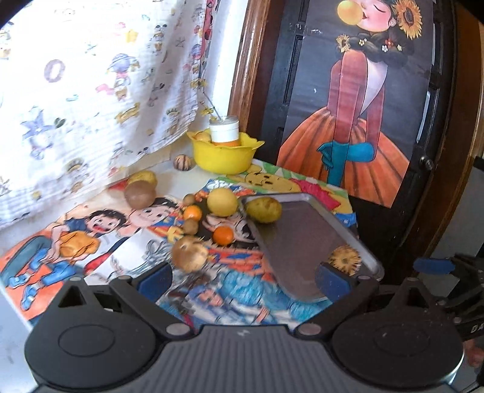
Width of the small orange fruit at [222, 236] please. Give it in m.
0.034 m.

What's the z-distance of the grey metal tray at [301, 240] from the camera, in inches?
16.2 in.

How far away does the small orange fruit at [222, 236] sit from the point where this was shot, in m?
0.358 m.

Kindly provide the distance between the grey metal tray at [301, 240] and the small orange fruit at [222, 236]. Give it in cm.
15.3 cm.

